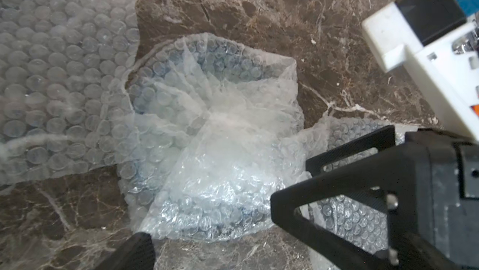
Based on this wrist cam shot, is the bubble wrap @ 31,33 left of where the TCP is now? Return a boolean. true
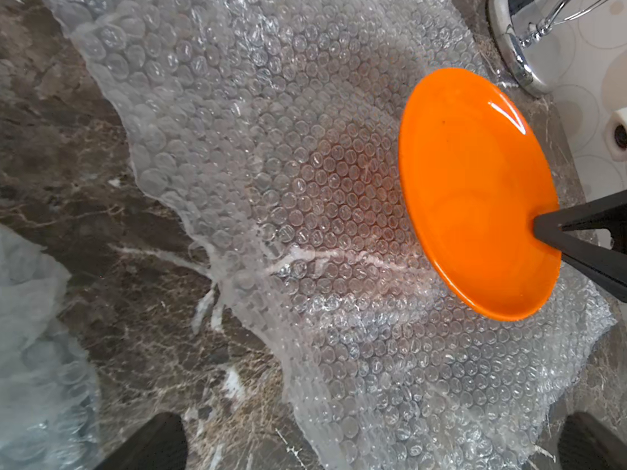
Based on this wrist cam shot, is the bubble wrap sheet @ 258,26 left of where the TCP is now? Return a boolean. true
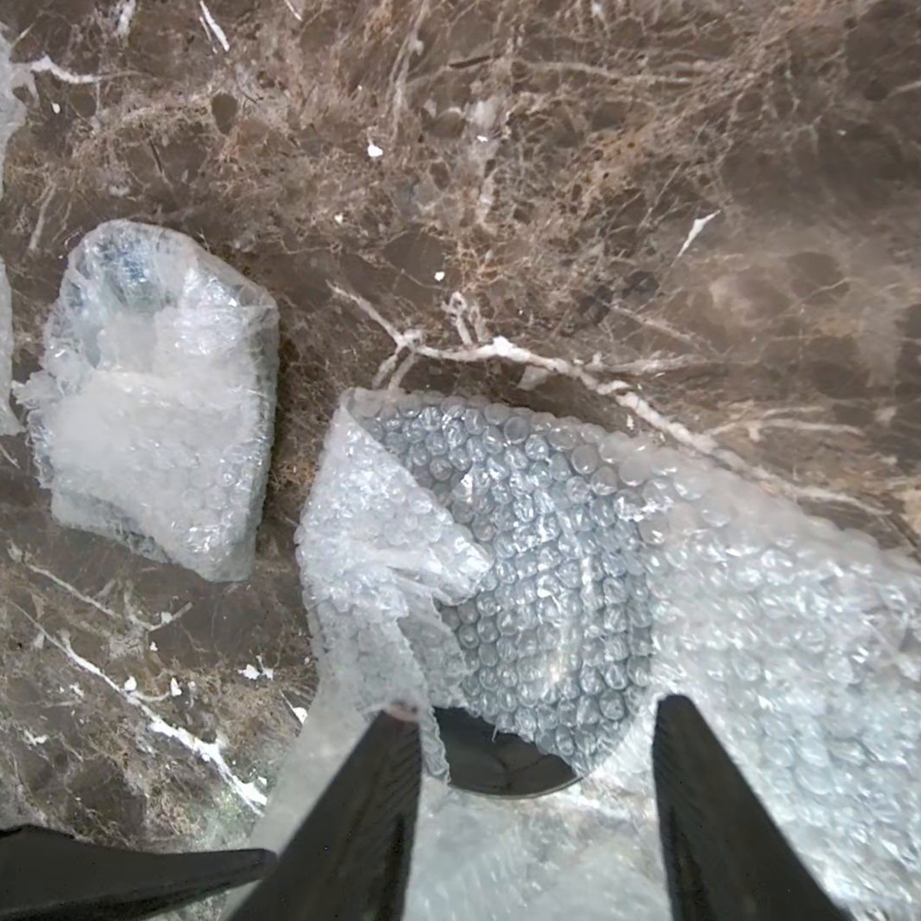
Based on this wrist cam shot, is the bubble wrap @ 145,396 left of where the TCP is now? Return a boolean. true
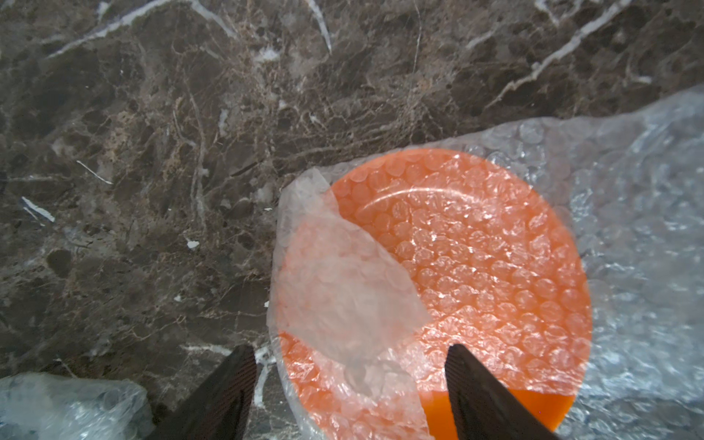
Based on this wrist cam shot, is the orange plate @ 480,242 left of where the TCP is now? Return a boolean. false
